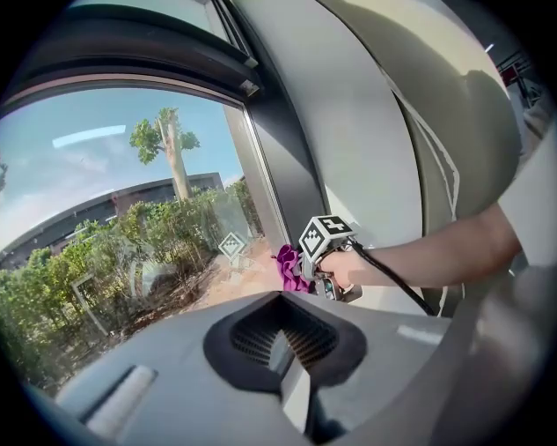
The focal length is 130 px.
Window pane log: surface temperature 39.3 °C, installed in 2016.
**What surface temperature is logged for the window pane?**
39.3 °C

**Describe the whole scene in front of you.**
You are looking through a fisheye lens at a large window with a dark frame, with green bushes, a heavily pruned tree and a low building outside under a blue sky. On the right, a person's arm reaches in, holding a device with a black-and-white marker cube next to a bunched purple cloth. Part of a grey gripper with a dark ribbed piece fills the bottom of the view.

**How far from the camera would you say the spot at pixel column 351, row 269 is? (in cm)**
Its depth is about 20.2 centimetres.

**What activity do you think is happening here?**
Someone seems to be wiping the window area with a purple cloth held in a gripper device.

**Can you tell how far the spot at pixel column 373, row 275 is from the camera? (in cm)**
The camera is 17.5 centimetres from the spot at pixel column 373, row 275.

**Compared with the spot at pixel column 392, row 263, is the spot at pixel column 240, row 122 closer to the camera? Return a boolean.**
false

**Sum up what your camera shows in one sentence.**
A person's hand holds a device with a marker cube and a purple cloth beside a large window that looks out on bushes and a tree.

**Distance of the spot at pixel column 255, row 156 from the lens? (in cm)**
It's roughly 34.7 centimetres from the lens.

